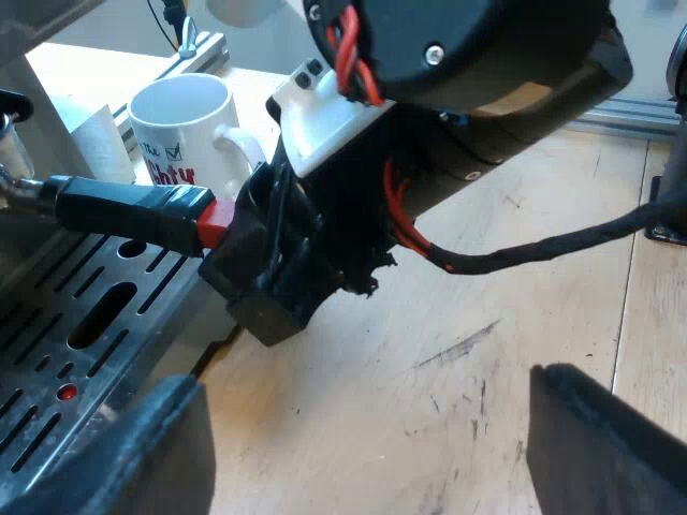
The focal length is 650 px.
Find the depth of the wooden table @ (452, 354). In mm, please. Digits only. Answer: 428
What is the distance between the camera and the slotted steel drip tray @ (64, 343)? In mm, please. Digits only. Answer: 381
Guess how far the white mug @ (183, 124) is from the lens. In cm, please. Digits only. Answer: 47.7
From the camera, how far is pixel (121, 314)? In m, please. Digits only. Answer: 0.395
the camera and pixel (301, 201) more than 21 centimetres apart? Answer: Yes
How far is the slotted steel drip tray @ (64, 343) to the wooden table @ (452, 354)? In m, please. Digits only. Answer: 0.238
